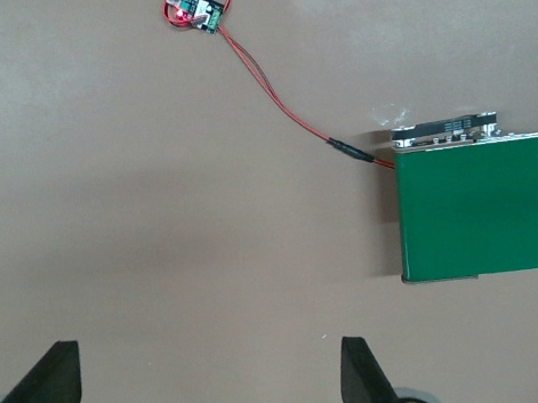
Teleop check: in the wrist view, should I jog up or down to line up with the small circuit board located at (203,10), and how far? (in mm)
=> up by 230 mm
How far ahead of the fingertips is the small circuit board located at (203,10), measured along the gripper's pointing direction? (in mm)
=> 372 mm
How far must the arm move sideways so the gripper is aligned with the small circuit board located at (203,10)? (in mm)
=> left by 34 mm
